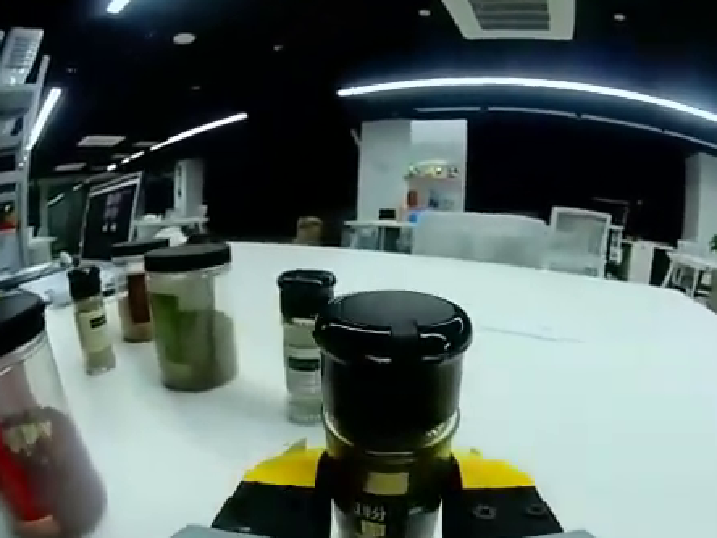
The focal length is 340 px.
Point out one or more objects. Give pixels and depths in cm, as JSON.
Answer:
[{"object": "small black-capped shaker", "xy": [389, 437], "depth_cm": 7.7}, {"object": "white worktop", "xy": [640, 388], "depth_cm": 24.2}]

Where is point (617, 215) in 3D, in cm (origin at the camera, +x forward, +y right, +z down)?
(240.6, 230.5, -53.1)

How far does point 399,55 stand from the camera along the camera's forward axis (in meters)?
2.99

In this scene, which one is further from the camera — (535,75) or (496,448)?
(535,75)

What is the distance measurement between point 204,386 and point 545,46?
3.36 m

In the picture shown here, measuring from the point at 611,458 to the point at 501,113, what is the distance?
16.885 feet

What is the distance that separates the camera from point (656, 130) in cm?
335.2

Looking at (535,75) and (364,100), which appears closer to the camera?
(535,75)

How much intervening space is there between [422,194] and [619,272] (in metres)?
3.11

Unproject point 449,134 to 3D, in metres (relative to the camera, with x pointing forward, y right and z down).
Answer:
(3.850, 1.081, -1.654)

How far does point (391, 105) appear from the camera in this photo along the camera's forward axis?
4.86 m

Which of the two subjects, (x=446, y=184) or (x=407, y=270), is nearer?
(x=407, y=270)

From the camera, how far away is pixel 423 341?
0.08m

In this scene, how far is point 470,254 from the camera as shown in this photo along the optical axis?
42.42 inches

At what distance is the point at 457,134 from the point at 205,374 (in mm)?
4155

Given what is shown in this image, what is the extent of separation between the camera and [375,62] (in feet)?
10.49

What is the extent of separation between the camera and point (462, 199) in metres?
3.85

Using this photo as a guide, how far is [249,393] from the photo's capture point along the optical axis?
0.27 m
